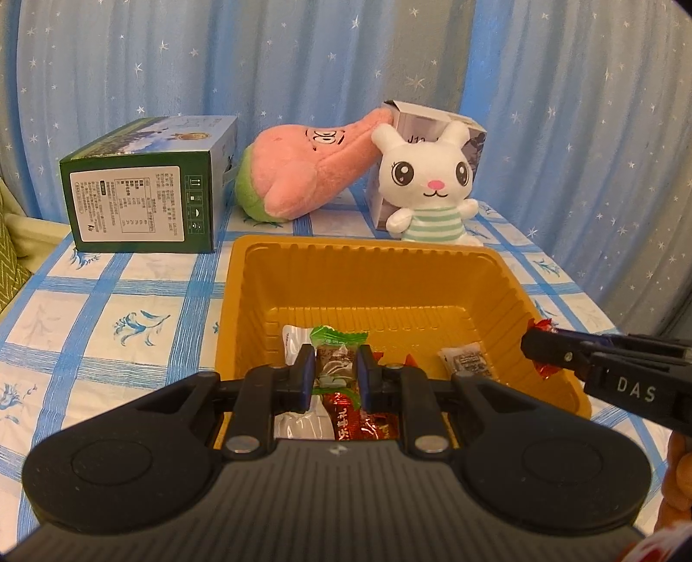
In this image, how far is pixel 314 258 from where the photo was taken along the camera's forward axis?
291 mm

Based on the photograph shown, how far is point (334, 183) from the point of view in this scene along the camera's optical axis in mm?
438

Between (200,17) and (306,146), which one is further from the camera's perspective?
(200,17)

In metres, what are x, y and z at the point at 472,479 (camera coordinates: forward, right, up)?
(0.047, 0.025, -0.038)

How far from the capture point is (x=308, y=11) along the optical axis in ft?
1.588

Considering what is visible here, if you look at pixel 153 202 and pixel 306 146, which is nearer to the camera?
pixel 153 202

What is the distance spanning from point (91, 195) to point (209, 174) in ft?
0.517

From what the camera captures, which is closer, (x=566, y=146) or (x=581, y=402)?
(x=581, y=402)

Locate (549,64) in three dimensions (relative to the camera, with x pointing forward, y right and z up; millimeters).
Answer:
(469, 454, 449)

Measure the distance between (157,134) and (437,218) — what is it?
38.3 cm

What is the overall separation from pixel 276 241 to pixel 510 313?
0.235 m

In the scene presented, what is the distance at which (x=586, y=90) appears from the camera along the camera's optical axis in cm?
48.2

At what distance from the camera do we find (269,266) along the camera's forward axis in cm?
28.6

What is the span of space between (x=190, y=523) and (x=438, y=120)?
1.496ft

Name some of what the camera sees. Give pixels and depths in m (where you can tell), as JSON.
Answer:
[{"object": "green-wrapped brown candy", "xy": [335, 352]}, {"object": "ribbed orange plastic tray", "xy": [510, 298], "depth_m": 0.288}]

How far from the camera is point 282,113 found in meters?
0.617

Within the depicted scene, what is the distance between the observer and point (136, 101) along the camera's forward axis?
57.3cm

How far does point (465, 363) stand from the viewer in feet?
0.856
